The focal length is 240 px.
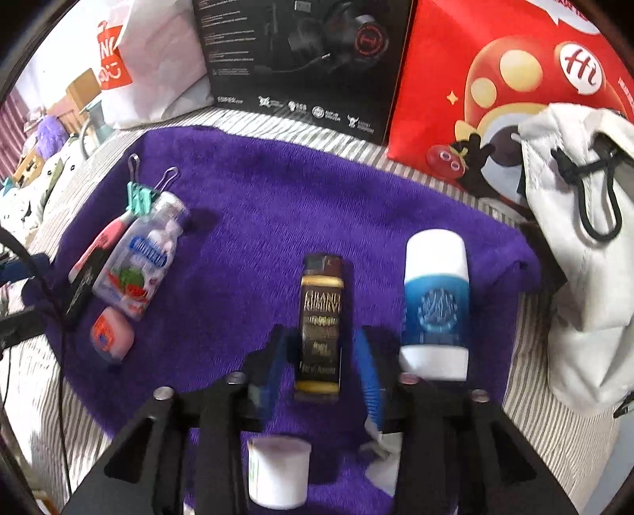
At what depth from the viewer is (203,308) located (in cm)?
13.4

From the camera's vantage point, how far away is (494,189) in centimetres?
14.8

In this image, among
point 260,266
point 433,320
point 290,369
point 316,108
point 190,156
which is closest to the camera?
point 433,320

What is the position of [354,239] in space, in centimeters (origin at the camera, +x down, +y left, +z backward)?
(-1.9, -2.0, -15.2)

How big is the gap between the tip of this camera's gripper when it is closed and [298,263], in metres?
0.046

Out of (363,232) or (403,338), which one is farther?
(363,232)

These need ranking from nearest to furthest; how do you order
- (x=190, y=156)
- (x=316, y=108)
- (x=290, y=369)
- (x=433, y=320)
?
(x=433, y=320), (x=290, y=369), (x=190, y=156), (x=316, y=108)

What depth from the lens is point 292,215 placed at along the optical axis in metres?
0.159

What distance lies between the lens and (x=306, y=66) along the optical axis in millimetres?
155

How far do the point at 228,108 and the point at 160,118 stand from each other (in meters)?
0.096

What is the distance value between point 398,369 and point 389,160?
177 mm

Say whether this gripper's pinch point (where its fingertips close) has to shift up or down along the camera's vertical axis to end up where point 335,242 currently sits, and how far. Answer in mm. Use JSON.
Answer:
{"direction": "up", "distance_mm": 53}

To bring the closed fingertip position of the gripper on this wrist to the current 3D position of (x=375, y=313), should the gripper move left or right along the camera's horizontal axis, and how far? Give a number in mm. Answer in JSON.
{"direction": "right", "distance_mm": 29}

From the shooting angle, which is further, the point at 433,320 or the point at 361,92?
the point at 361,92

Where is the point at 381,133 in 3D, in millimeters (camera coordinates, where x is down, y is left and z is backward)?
(-121, -53, -188)

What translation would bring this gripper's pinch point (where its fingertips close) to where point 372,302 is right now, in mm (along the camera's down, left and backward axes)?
(-17, -27, -7)

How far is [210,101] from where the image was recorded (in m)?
0.230

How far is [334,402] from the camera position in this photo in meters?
0.115

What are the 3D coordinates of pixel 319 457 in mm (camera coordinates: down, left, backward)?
(100, 1, -101)

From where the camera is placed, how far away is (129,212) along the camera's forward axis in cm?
15.5

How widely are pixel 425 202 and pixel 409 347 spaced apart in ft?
0.271

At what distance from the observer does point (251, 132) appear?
0.212 m

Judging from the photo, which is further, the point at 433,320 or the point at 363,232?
the point at 363,232

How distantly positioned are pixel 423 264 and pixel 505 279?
2.22 inches

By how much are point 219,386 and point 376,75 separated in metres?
0.214

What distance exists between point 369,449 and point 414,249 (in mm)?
106

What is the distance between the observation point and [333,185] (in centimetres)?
14.8
